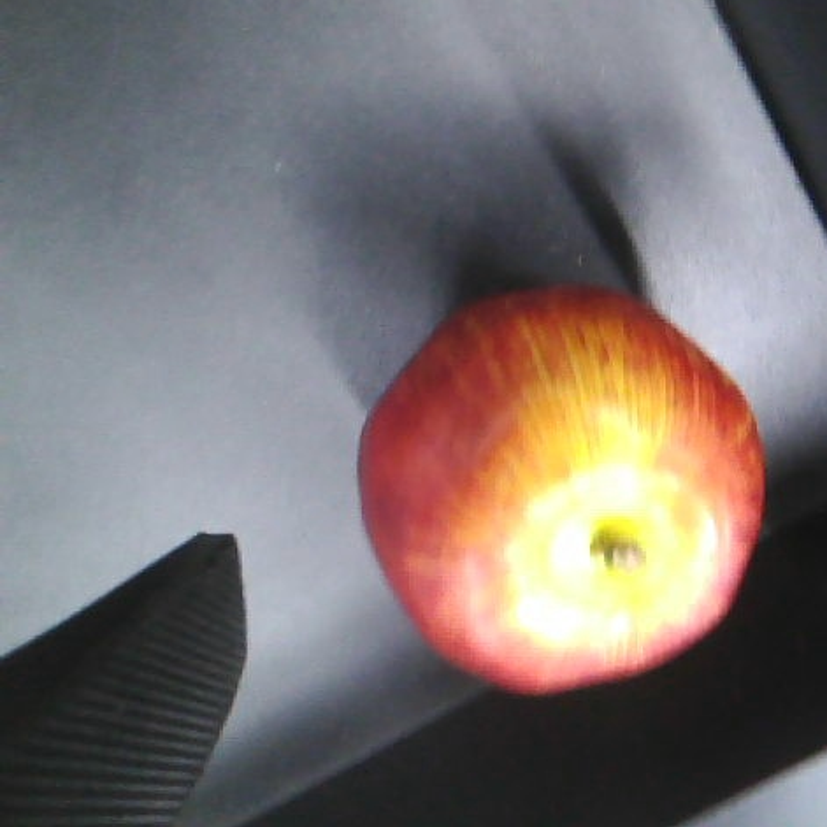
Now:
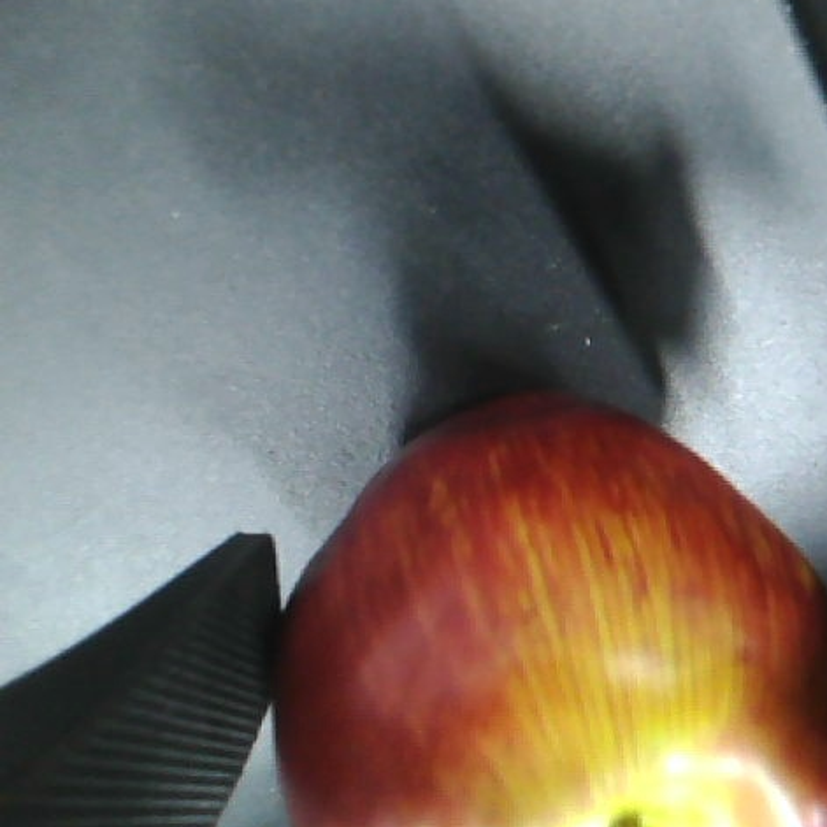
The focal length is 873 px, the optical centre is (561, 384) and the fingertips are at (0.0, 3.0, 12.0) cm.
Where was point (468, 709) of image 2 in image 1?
[494, 432]
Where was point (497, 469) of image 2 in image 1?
[510, 305]
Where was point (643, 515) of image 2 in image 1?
[607, 319]
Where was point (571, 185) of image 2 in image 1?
[578, 164]
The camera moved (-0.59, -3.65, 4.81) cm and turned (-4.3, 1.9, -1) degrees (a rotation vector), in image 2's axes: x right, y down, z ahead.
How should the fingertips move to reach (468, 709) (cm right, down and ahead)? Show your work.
In image 1: (494, 432)
Lens distortion: small
Without the rotation = (494, 432) rotated by (4.3, -1.9, 1) degrees = (465, 365)
Parallax in y = 365 - 709 = -344 px
Pixels from centre = 365 - 384 = -19 px
Depth = (focal length * move down - pixels from centre * move ahead) / parallax = (873 * (-3.65) - (-19) * 4.81) / (-344) = (-3186.45 - (-91.39)) / (-344) = -3095.06 / (-344) = 9.0 cm
Right of the camera = (x - centre x) * depth / focal length = (468 - 561) * 9.0 / 873 = -1.0 cm
Down from the camera = (y - centre y) * depth / focal length = (709 - 384) * 9.0 / 873 = 3.4 cm
Offset = (right, down, depth) - fingertips = (-1.0, 3.4, 9.0) - (0.0, 3.0, 12.0) = (-1.0, 0.4, -3.0) cm
If I closed now, would that point be between the fingertips? maybe
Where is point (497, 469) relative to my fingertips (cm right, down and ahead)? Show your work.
In image 1: (510, 305)
Lens distortion: small
Without the rotation = (510, 305) rotated by (4.3, -1.9, 1) degrees = (482, 237)
Parallax in y = 237 - 469 = -232 px
Pixels from centre = 237 - 384 = -147 px
Depth = (focal length * move down - pixels from centre * move ahead) / parallax = (873 * (-3.65) - (-147) * 4.81) / (-232) = (-3186.45 - (-707.07)) / (-232) = -2479.38 / (-232) = 10.7 cm
Right of the camera = (x - centre x) * depth / focal length = (497 - 561) * 10.7 / 873 = -0.8 cm
Down from the camera = (y - centre y) * depth / focal length = (469 - 384) * 10.7 / 873 = 1.0 cm
Offset = (right, down, depth) - fingertips = (-0.8, 1.0, 10.7) - (0.0, 3.0, 12.0) = (-0.8, -2.0, -1.3) cm
If I closed now, would that point be between the fingertips? no
